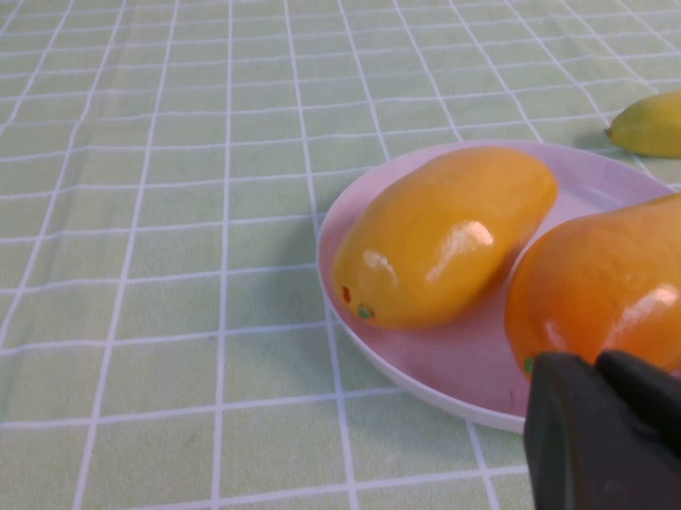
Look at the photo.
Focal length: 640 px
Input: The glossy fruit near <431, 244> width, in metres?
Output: The true width of the glossy fruit near <431, 244> is 0.062 metres.
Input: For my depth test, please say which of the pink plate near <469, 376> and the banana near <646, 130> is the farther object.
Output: Between the banana near <646, 130> and the pink plate near <469, 376>, the one that lies farther from the camera is the banana.
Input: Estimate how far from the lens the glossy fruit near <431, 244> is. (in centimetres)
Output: Seen from the camera, the glossy fruit near <431, 244> lies at a depth of 24.7 centimetres.
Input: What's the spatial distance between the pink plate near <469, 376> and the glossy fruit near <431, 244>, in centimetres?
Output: The actual distance between the pink plate near <469, 376> and the glossy fruit near <431, 244> is close to 5.8 centimetres.
